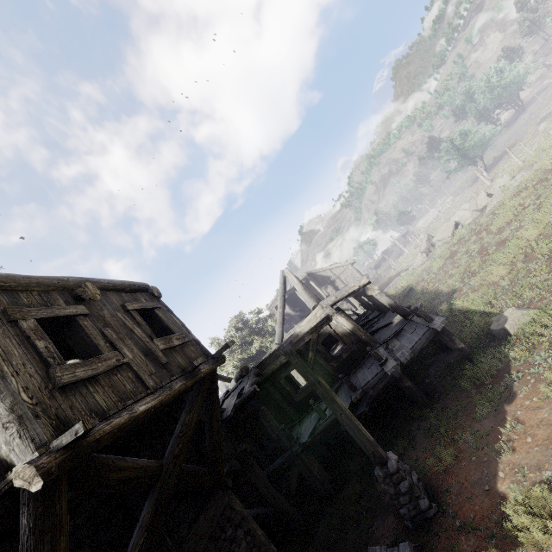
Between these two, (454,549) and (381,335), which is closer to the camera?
(454,549)

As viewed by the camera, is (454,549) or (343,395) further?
(343,395)

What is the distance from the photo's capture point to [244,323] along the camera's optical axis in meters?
32.0

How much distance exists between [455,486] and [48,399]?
26.0ft

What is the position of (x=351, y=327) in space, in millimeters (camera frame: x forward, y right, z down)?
(12461, 3407, 2317)

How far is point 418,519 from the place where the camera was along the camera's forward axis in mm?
6082

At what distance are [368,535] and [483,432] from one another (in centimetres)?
391

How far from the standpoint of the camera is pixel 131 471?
174 inches

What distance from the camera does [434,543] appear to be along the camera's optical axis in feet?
18.0

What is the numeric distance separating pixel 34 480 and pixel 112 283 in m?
4.45

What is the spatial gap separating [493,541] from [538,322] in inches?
251

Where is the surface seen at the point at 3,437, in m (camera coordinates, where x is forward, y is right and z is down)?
(3.09, -3.05, 1.81)

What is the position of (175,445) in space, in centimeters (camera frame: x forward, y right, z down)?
(560, -204, 344)

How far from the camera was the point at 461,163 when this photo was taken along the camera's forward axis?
163 feet

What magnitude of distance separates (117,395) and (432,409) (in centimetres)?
935

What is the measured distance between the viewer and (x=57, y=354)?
13.4 ft

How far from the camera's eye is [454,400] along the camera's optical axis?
28.2 ft

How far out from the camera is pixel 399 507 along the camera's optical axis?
623 cm

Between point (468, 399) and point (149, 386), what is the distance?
8546 mm

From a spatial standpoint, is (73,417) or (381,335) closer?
(73,417)

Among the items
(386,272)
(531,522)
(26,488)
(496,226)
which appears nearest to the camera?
(26,488)

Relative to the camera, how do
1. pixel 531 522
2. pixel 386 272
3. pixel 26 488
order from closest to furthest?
pixel 26 488 < pixel 531 522 < pixel 386 272

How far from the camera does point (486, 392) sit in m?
7.73
